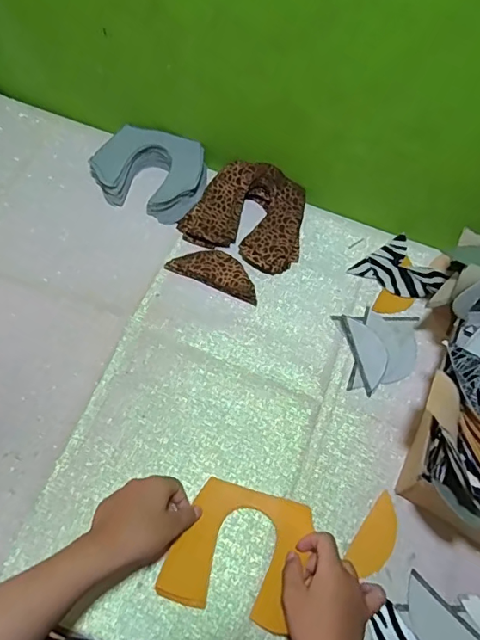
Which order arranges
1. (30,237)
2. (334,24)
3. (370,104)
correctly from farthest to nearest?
(30,237) → (370,104) → (334,24)

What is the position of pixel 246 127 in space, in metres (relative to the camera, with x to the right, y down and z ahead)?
(0.009, -0.259, 0.678)

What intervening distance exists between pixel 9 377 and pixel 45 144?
36.2 centimetres

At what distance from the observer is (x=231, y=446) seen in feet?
1.91

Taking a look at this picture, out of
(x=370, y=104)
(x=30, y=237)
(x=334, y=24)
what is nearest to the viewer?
(x=334, y=24)

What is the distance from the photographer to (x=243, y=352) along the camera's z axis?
63.4 cm

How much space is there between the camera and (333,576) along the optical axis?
0.47 meters

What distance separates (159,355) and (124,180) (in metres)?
0.27

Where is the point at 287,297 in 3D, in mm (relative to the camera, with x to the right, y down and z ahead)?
(64, -30, 670)

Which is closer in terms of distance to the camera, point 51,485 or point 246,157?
point 51,485

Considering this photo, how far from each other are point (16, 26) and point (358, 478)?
742 millimetres

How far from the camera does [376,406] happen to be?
610mm

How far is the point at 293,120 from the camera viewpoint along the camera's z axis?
62.9cm

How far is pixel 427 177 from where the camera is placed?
613 millimetres

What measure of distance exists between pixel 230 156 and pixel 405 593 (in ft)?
1.96

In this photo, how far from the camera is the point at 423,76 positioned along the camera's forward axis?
519 millimetres

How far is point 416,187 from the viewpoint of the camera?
63.2 centimetres

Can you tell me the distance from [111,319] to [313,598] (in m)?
0.39

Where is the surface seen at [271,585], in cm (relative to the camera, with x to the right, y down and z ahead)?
(3.2, 27.2, 51.5)

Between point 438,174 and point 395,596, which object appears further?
point 438,174

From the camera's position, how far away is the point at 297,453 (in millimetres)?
584

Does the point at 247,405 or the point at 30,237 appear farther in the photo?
the point at 30,237

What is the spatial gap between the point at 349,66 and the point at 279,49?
0.264ft
